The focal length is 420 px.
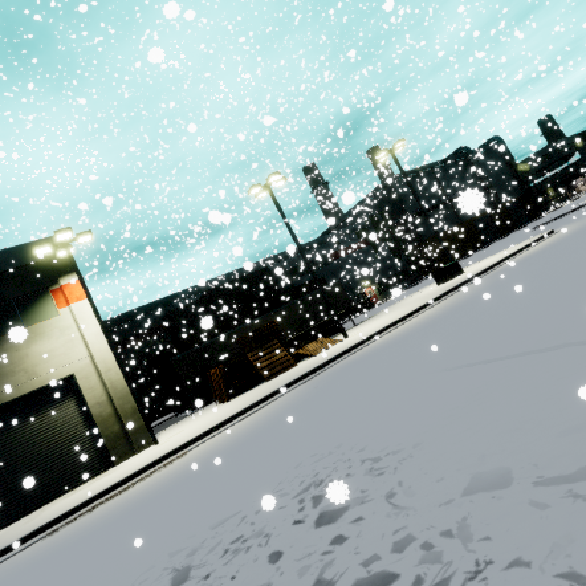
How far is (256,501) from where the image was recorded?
5.99 meters

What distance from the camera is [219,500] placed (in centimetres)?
690

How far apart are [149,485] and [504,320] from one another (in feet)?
32.2

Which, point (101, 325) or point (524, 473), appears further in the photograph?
point (101, 325)

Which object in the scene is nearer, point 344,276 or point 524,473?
point 524,473

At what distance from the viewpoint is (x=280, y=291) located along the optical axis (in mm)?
37516

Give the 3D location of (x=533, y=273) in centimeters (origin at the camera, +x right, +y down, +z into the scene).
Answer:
(807, -64, 1471)

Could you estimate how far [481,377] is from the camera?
6.57 meters

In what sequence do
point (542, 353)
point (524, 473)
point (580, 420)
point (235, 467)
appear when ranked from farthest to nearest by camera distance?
point (235, 467), point (542, 353), point (580, 420), point (524, 473)

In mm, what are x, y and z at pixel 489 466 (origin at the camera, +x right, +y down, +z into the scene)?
(1797, 1593, 3980)

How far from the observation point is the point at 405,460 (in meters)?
4.96

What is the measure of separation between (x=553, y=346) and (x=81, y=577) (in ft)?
26.1

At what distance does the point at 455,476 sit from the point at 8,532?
52.1ft

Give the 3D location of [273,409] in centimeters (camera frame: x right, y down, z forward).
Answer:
(-65, 373, 1356)

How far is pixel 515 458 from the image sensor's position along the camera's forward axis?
3.89m

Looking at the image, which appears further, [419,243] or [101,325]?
[419,243]

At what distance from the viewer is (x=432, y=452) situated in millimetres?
4792

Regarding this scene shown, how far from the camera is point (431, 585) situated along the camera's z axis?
2.84 meters

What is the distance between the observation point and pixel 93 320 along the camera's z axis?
1952 cm

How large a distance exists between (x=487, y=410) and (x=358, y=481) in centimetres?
178

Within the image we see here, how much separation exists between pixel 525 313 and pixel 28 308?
766 inches

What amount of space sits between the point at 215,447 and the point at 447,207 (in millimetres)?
65619

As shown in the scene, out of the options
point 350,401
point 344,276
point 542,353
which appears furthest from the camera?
point 344,276
